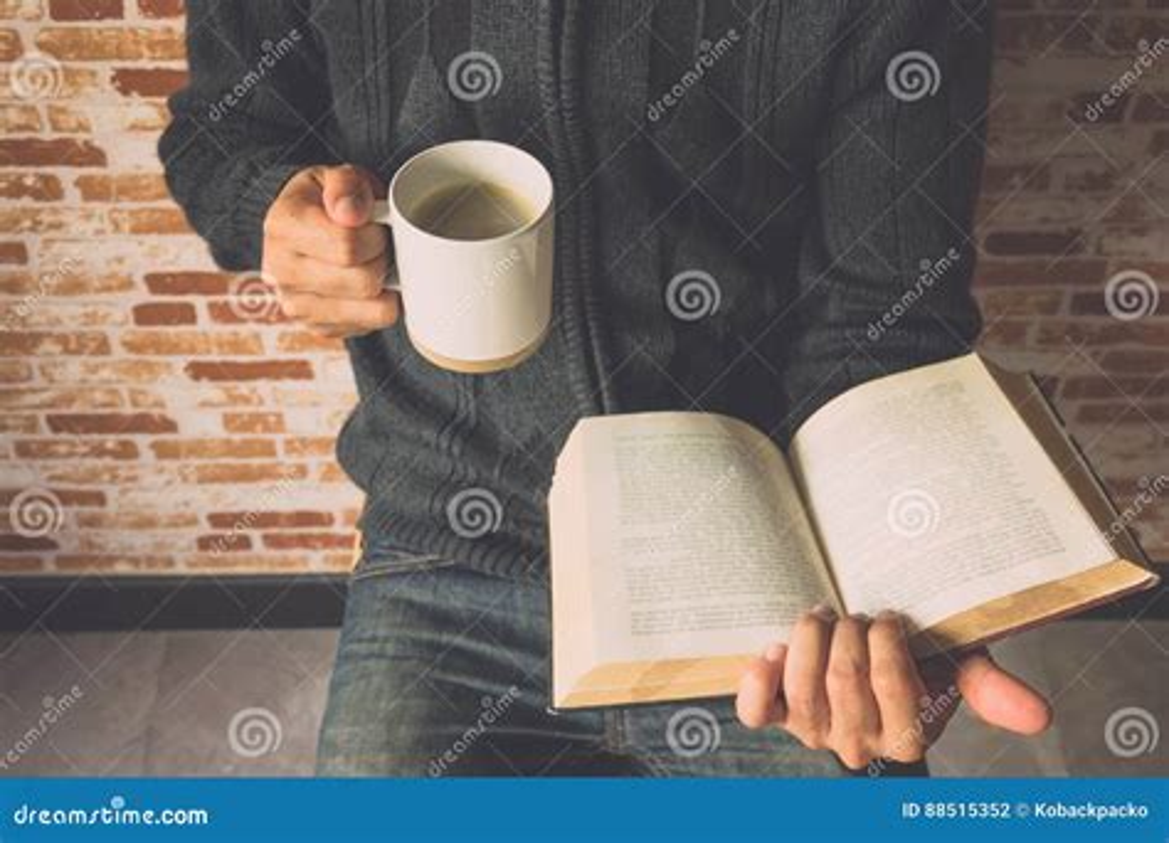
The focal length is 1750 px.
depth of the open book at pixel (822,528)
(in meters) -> About 0.889 meters
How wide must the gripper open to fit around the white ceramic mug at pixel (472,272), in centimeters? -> About 7.7 centimeters
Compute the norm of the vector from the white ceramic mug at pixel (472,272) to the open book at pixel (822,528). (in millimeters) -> About 228 millimeters
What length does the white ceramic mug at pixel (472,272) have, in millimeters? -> About 110 millimeters
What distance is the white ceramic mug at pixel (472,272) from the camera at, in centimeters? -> About 80.8 centimeters
